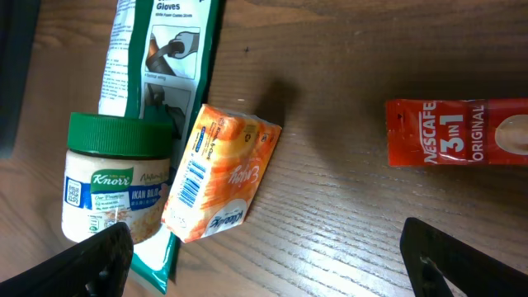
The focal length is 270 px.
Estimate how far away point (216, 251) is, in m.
0.201
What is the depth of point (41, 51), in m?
0.369
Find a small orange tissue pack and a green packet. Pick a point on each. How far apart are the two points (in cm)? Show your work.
Small orange tissue pack: at (233, 139), depth ≈ 13.6 cm
Green packet: at (163, 30), depth ≈ 21.4 cm
Offset in the image plane ≈ 11.1 cm
Depth offset = 21.4 - 13.6 = 7.8 cm
Total distance = √(offset in the image plane² + depth offset²) = √(11.1² + 7.8²) = 13.6 cm
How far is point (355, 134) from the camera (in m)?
0.150
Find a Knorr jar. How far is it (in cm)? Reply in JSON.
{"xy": [116, 174], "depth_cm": 16.5}
